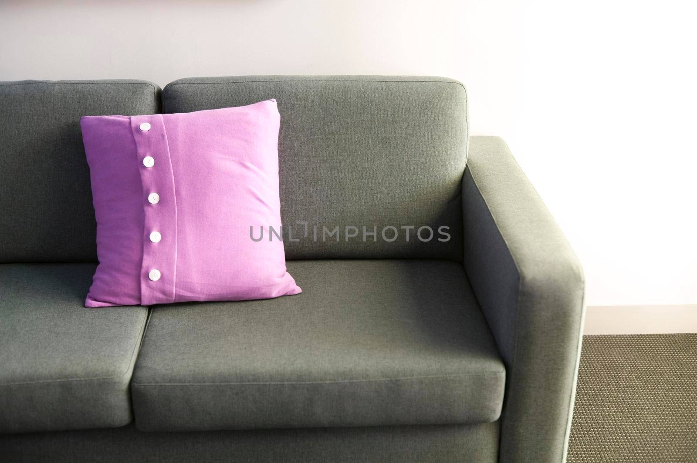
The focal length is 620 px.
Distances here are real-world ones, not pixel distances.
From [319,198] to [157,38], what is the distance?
2.49ft

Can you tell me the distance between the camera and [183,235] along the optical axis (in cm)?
154

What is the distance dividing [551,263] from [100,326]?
1045mm

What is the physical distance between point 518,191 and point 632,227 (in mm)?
823

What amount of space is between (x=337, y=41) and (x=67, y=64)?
0.87m

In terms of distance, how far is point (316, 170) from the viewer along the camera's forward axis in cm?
178

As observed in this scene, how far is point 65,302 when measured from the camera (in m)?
1.58

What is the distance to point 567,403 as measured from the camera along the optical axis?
4.61ft

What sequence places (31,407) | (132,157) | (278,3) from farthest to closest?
(278,3), (132,157), (31,407)

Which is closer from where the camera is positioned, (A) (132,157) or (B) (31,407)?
(B) (31,407)

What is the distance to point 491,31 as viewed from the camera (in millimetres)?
1990

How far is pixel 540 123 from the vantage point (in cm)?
209

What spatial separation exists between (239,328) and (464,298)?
1.91ft

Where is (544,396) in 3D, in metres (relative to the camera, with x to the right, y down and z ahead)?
(0.44, 0.37, 1.38)

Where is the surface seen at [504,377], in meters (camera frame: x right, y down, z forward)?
(0.34, 0.32, 1.36)

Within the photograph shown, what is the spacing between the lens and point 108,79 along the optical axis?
1.80m

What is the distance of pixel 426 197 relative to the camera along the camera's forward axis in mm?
1793

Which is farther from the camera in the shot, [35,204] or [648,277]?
[648,277]

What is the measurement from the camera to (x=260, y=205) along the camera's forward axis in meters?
1.61

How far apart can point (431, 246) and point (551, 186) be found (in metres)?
0.61

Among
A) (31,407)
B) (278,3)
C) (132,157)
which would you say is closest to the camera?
(31,407)

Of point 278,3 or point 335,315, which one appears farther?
point 278,3

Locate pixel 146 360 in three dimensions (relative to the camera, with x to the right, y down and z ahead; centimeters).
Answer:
(-45, 29, 139)
